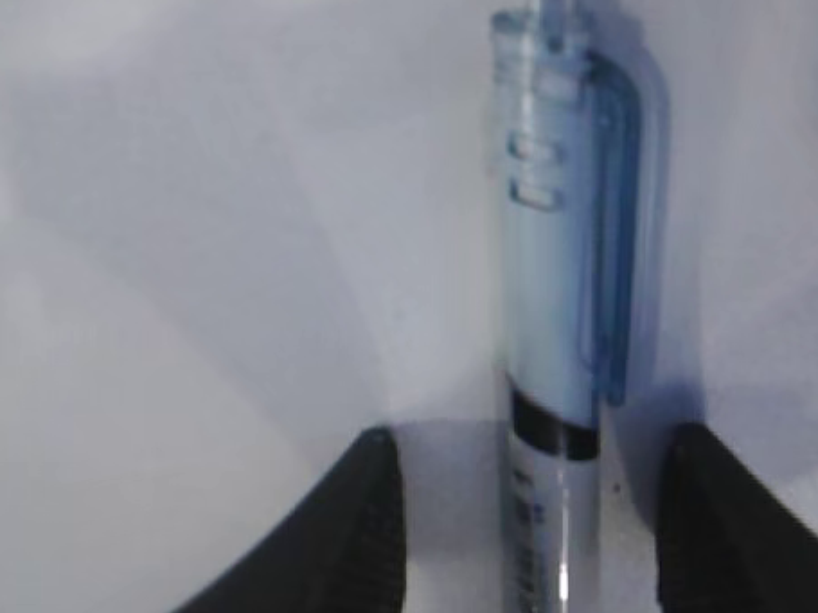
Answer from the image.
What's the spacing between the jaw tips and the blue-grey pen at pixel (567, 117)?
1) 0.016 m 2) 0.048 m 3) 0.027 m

2) 0.048 m

